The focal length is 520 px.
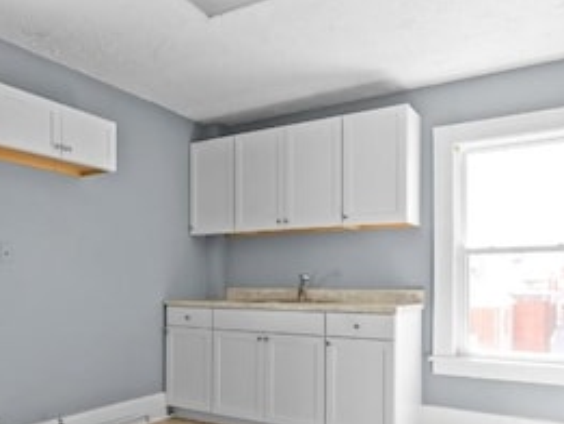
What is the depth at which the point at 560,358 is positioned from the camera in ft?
10.4

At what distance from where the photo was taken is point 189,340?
3813 mm

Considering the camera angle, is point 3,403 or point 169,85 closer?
point 3,403

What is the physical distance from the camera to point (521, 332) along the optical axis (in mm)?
3328

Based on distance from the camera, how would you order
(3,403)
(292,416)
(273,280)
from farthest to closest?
(273,280)
(292,416)
(3,403)

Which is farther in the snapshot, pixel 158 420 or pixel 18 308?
pixel 158 420

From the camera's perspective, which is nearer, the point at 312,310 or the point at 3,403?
the point at 3,403

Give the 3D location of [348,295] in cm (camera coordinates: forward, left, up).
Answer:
(382, -49, -64)

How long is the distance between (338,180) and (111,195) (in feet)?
5.19

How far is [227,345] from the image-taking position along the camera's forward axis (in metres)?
3.64

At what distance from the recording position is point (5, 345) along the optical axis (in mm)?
2857

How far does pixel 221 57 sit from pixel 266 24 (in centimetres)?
49

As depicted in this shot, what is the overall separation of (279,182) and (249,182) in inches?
10.9

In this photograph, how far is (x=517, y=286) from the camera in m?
3.38

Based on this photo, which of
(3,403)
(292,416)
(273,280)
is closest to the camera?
(3,403)

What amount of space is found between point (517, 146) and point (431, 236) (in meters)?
0.79

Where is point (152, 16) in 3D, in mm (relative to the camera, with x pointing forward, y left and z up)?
(2816, 675, 987)

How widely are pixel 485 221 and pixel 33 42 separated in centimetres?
300

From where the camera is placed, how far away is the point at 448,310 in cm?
350

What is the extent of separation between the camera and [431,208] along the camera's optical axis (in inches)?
144

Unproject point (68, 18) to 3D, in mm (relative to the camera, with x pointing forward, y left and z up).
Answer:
(2829, 1119, 983)

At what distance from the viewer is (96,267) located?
347cm

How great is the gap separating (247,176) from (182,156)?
63cm
